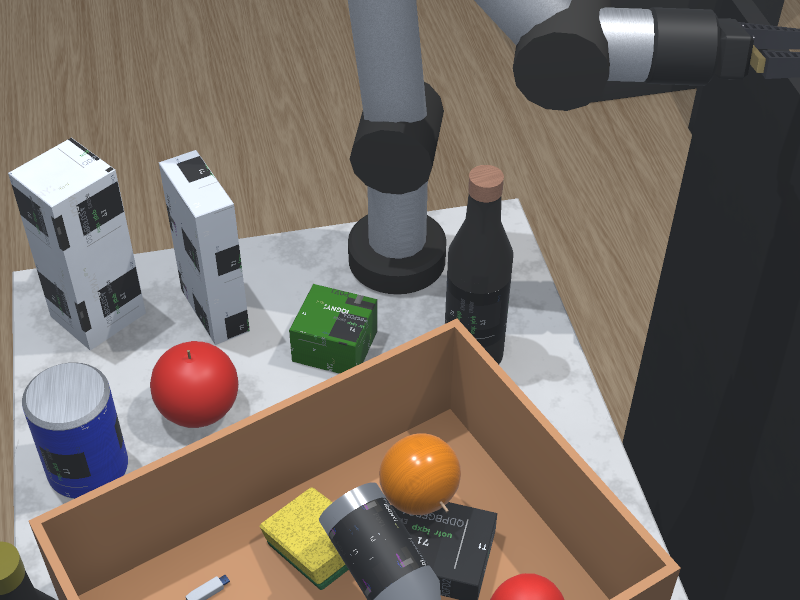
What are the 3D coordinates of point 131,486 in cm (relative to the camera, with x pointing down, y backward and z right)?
(14.9, -98.5, -21.4)

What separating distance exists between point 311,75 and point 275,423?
82.10 inches

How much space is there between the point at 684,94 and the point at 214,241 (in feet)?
6.785

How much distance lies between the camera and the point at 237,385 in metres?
1.152

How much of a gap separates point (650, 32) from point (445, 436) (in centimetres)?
41.0

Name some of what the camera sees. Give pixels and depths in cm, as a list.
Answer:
- bottle [481, 264]: 110.7 cm
- sponge [305, 539]: 102.8 cm

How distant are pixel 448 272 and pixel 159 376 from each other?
11.08 inches

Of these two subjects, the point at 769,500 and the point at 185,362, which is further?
the point at 769,500

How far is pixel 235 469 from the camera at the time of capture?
1048 millimetres

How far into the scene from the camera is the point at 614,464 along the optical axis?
1.140 metres

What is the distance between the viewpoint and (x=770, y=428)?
1311 mm

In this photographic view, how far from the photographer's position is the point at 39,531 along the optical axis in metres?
0.947

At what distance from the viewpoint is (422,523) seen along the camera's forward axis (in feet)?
3.465

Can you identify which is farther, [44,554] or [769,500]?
[769,500]

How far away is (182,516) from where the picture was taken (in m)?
1.050

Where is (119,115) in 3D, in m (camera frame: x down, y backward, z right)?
(-0.434, -2.905, -0.660)

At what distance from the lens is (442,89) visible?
2980mm

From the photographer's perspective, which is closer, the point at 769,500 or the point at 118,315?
the point at 118,315
